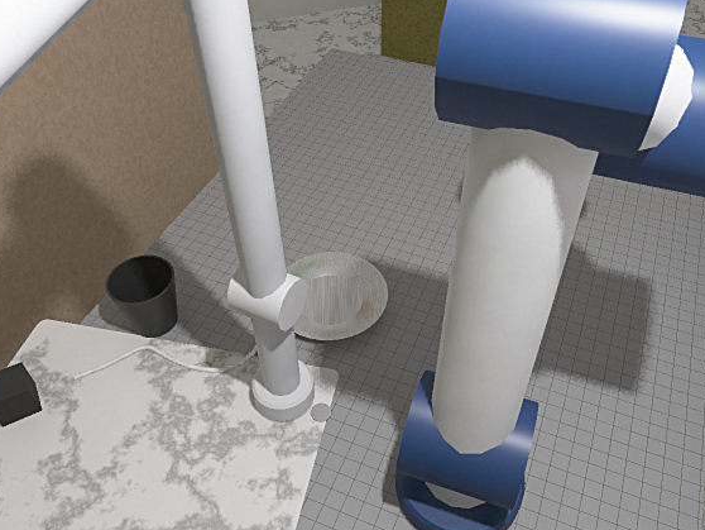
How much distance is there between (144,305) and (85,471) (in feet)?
0.67

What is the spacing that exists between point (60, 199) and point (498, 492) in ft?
3.15

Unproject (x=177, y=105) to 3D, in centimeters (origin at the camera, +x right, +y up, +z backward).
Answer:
(-39.0, 35.5, -145.9)

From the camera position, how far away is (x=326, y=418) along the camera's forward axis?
803 mm

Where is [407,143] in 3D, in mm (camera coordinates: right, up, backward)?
(101, 223, -1195)

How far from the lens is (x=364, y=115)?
1.26 meters

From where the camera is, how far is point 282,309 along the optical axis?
655mm

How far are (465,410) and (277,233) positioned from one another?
0.23 metres

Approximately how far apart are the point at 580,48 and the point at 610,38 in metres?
0.01

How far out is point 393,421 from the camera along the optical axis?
80.0 centimetres

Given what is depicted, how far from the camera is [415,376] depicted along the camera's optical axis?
84.5cm

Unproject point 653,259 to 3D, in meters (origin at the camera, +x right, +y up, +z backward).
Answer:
(0.458, 0.008, -0.980)

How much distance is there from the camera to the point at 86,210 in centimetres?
128.4

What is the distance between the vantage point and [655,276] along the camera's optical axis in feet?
3.14

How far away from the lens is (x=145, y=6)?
4.185 feet

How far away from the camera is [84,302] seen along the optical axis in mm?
1355

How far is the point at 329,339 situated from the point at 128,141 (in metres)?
0.73

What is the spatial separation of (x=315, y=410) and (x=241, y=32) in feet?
1.61

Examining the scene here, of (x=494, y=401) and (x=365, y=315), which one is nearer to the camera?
(x=494, y=401)
